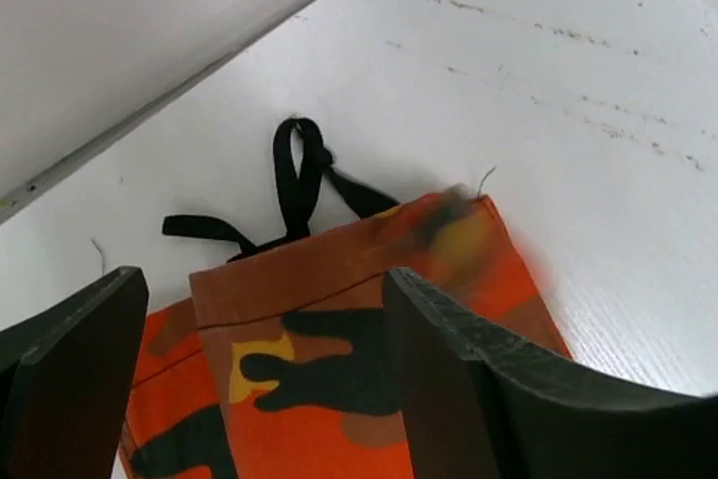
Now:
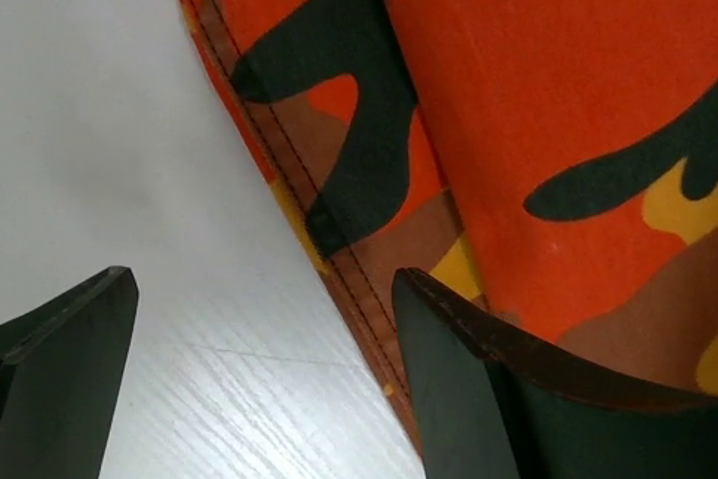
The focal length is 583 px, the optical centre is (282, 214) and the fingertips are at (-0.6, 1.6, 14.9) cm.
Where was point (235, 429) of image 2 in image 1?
out of view
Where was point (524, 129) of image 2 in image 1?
out of view
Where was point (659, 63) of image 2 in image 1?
out of view
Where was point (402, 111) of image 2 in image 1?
out of view
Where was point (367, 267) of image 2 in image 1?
out of view
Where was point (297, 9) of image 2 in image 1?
[176, 424]
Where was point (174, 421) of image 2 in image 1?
out of view
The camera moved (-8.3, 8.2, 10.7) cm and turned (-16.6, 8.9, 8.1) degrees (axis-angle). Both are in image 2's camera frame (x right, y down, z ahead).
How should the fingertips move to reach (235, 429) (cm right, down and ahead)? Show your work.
Same point in image 1: out of view, so can't triangulate
Estimated depth ≈ 18.4 cm
Right of the camera = (x - centre x) · depth / focal length = (235 - 282) · 18.4 / 583 = -1.5 cm
Down from the camera = (y - centre y) · depth / focal length = (429 - 214) · 18.4 / 583 = 6.8 cm
Offset = (right, down, depth) - fingertips = (-1.5, 6.8, 18.4) - (-0.6, 1.6, 14.9) = (-0.9, 5.2, 3.5) cm
Is that point where the fingertips would close? no
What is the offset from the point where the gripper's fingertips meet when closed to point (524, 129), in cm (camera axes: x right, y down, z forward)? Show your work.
Same point in image 1: out of view, so can't triangulate
Estimated depth ≈ 15.6 cm
Right of the camera = (x - centre x) · depth / focal length = (524 - 282) · 15.6 / 583 = 6.5 cm
Down from the camera = (y - centre y) · depth / focal length = (129 - 214) · 15.6 / 583 = -2.3 cm
Offset = (right, down, depth) - fingertips = (6.5, -2.3, 15.6) - (-0.6, 1.6, 14.9) = (7.1, -3.9, 0.7) cm
Is that point where the fingertips would close? no
